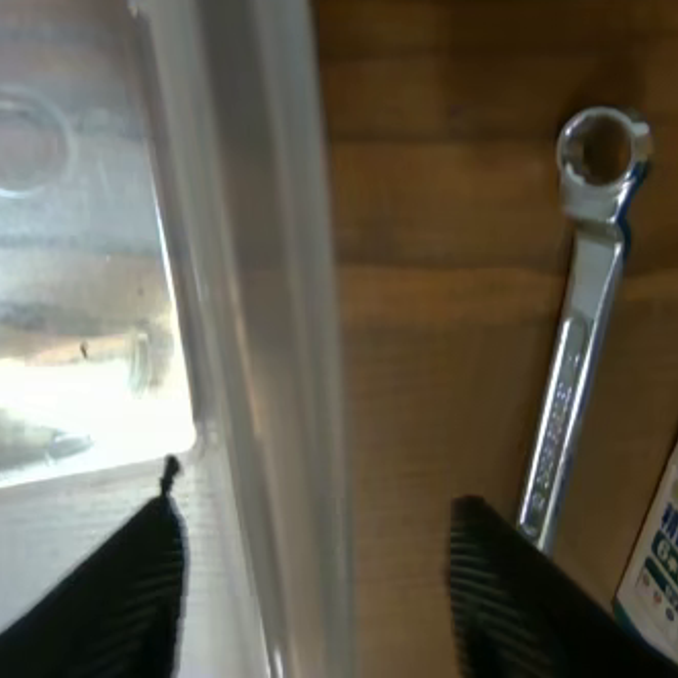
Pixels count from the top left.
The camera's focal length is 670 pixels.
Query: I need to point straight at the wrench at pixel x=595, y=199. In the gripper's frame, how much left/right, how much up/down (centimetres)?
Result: 6.2 centimetres right, then 3.2 centimetres up
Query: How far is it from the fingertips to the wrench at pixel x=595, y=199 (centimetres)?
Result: approximately 10.0 centimetres
